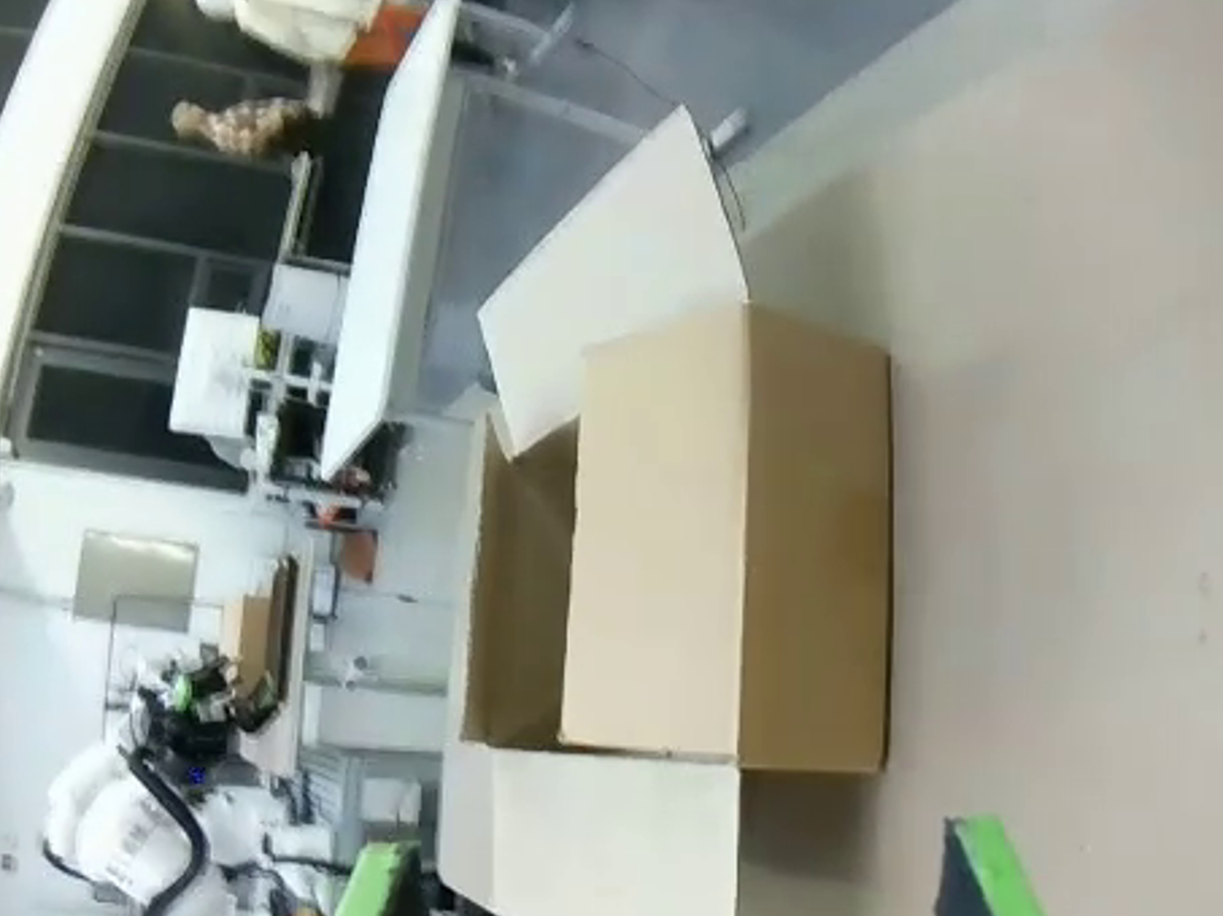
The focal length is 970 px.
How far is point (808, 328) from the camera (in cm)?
52.4
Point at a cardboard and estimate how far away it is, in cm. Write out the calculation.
Position in the image: (730, 549)
Edges: (722, 753), (743, 305)
Span in the image = √((743 − 722)² + (753 − 305)²) = 448 px
Physical span ≈ 23.4 cm
Depth = focal length × physical span ÷ span in the image = 970 × 23.4 ÷ 448 = 50.7 cm
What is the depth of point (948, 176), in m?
0.522
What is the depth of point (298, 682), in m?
2.293
